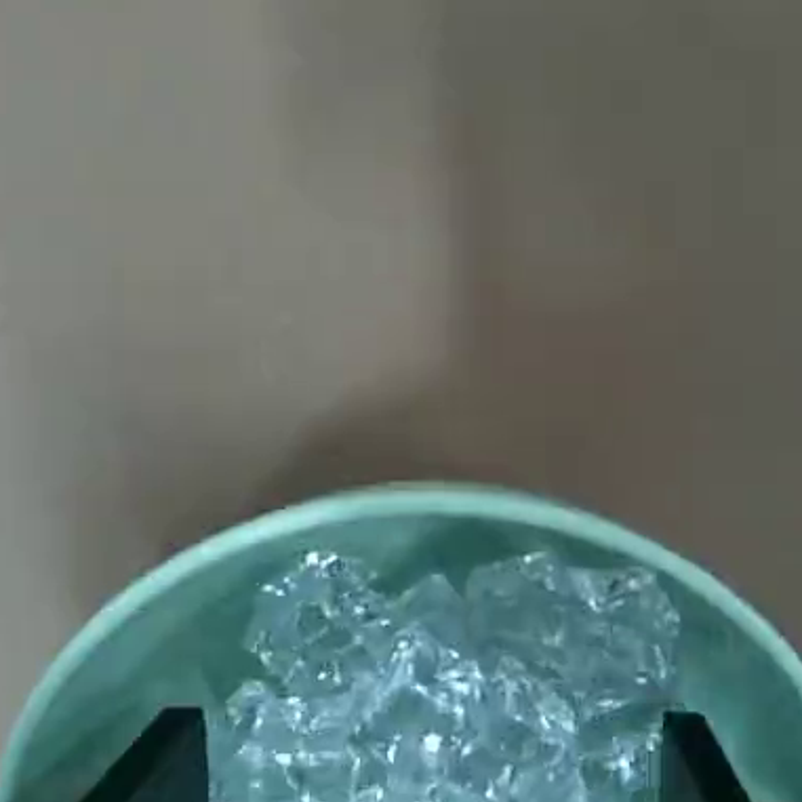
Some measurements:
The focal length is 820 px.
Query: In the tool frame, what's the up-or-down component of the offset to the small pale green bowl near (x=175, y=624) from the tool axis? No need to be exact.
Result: Up 3 cm
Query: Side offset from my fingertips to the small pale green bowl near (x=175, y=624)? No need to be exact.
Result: Left 4 cm
